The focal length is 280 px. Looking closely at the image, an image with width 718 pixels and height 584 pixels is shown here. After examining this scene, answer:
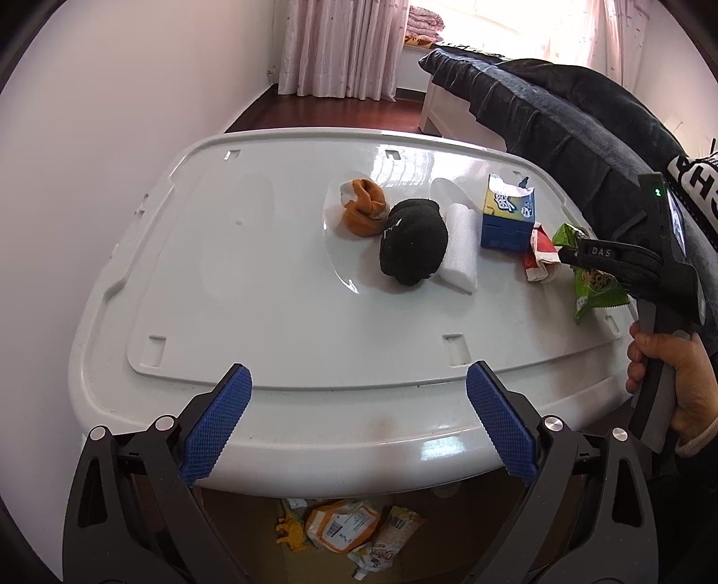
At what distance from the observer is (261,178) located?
11.50 inches

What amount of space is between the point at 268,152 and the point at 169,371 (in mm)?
305

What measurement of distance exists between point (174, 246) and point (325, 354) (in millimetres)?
181

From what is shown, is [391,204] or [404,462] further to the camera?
[391,204]

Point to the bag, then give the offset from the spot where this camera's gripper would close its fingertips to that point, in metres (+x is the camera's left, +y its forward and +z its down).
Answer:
[595,288], offset (-0.229, 0.066, -0.039)

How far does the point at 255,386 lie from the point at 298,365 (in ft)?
0.10

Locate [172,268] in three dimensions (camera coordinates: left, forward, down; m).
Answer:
(0.167, 0.205, -0.022)

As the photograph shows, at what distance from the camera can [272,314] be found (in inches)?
7.62

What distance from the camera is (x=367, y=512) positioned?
1.144 feet

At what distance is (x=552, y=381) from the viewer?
181 mm

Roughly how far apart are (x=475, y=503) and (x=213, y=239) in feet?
1.83

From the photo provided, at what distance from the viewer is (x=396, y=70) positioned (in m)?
1.43

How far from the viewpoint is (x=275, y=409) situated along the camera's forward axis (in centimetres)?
15.5

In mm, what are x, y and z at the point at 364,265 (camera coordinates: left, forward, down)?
(-3, 231, -23)

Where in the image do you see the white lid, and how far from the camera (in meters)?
[278,288], 0.208 meters

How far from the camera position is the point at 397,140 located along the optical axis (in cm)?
38.3

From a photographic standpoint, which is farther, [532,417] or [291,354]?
[291,354]

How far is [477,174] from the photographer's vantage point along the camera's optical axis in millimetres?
358

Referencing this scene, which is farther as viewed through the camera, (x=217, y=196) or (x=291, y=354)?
(x=217, y=196)
